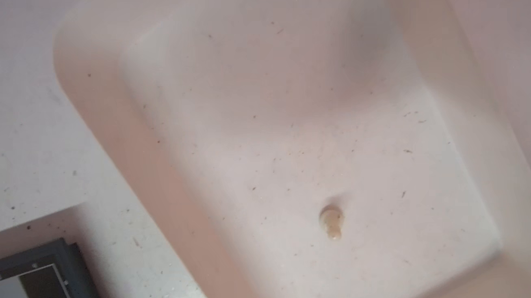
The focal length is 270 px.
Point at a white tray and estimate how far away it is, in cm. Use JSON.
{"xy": [270, 79], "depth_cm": 17.5}
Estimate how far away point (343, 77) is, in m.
0.173
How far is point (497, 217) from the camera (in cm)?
18.1
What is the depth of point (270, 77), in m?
0.175
